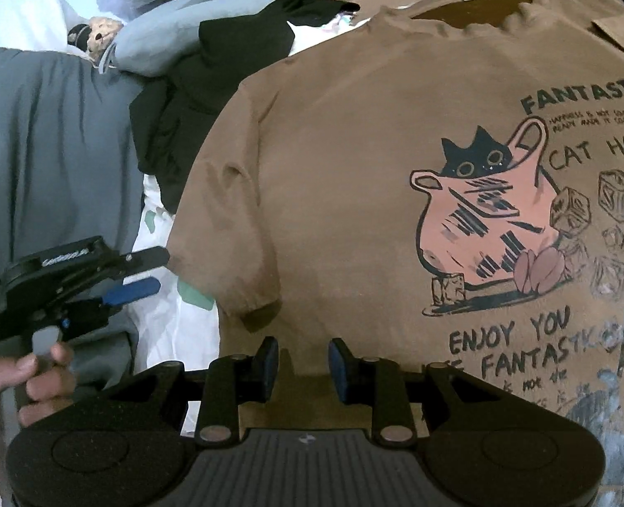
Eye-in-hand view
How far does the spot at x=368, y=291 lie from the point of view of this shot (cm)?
17.3 cm
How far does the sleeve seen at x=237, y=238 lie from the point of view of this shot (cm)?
22.5 cm
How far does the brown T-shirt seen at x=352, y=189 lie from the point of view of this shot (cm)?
20.0 cm
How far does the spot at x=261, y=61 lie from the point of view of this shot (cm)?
27.0 cm
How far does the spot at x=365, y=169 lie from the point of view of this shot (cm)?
19.9 cm
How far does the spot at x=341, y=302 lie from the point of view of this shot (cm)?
18.0 cm
